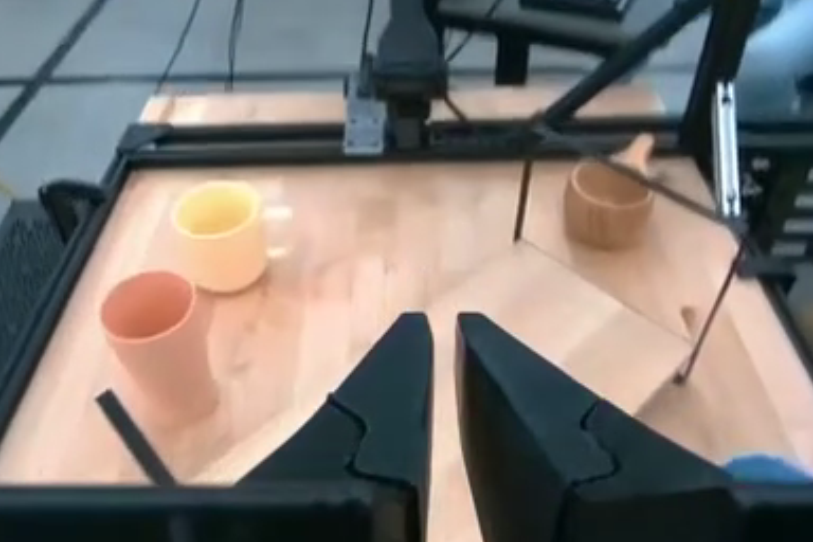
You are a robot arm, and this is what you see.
What is the distance between the camera and the orange cup at column 153, row 310? Reply in plain English.
Answer: The camera is separated from the orange cup at column 153, row 310 by 22.3 inches.
What does the orange cup at column 153, row 310 measure across? Reply in plain English.
Answer: A grasp on the orange cup at column 153, row 310 requires a jaw opening of about 2.7 inches.
Give me the longest visible dimension of the orange cup at column 153, row 310. Reply in plain English.
Answer: The actual length of the orange cup at column 153, row 310 is close to 5.4 inches.
